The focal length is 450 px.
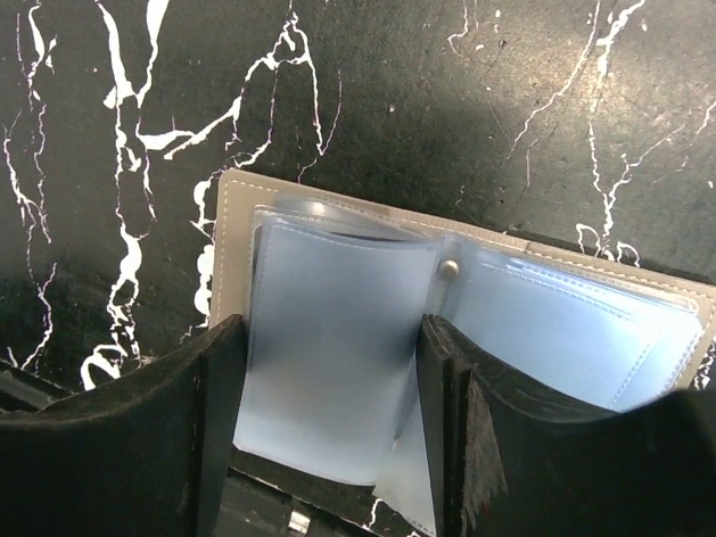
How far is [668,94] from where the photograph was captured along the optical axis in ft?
0.390

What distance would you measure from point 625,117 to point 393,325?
0.088 metres

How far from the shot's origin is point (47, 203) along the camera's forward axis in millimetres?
177

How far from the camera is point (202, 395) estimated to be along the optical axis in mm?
93

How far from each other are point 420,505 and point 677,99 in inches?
6.28

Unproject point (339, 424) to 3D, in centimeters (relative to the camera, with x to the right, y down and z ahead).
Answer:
(-0.6, 5.2, 14.8)

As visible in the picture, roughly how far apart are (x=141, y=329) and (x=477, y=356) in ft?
0.469

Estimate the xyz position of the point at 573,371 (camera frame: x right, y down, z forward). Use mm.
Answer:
(69, 33, 143)

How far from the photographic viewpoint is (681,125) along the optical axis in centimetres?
12.0

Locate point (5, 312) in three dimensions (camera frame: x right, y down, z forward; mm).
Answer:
(-160, 20, 200)

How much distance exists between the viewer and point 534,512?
6.2 centimetres

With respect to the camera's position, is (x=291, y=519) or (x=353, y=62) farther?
(x=291, y=519)

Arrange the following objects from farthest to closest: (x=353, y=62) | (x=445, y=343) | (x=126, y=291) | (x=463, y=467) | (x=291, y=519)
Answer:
1. (x=291, y=519)
2. (x=126, y=291)
3. (x=353, y=62)
4. (x=445, y=343)
5. (x=463, y=467)

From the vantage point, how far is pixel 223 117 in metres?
0.149

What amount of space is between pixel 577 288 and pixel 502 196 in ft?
0.121

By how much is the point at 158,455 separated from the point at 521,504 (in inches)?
2.24

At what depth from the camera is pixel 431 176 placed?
0.140m

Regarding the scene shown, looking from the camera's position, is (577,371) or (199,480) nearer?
(199,480)

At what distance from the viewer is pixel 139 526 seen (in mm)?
70

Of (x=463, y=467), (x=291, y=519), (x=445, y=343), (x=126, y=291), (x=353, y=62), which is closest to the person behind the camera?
(x=463, y=467)

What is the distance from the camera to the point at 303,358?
14.1 centimetres

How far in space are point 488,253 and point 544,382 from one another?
0.047 metres

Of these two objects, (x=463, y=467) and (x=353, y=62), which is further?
(x=353, y=62)
